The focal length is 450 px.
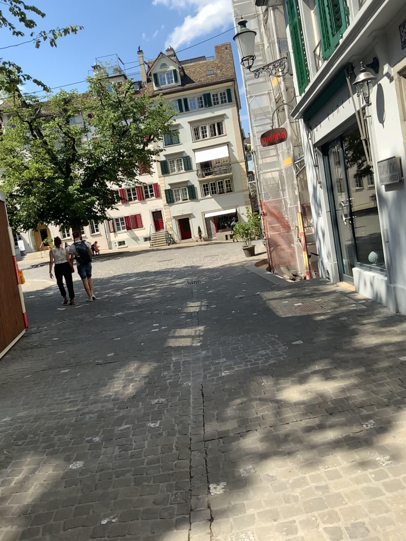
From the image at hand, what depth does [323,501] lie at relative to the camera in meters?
2.17

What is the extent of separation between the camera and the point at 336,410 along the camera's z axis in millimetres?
3074

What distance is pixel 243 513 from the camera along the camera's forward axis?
2199mm

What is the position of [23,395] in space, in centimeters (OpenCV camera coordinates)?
(-176, 123, 441)

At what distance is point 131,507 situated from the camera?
2.42 metres

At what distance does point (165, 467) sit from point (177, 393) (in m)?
1.22

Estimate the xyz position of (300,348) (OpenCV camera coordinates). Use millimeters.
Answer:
(971, 803, 4551)

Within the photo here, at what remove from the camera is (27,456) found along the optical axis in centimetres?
317

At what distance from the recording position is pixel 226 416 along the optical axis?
132 inches

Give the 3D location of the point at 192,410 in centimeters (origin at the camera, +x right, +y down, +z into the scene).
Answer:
(-9, 112, 358)

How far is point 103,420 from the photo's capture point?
3.60m

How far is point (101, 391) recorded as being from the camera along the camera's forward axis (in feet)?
14.0

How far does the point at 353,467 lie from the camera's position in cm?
238

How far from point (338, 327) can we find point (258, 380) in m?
1.51

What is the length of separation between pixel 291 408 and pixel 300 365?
2.84 ft

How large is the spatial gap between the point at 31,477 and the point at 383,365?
2.71 meters
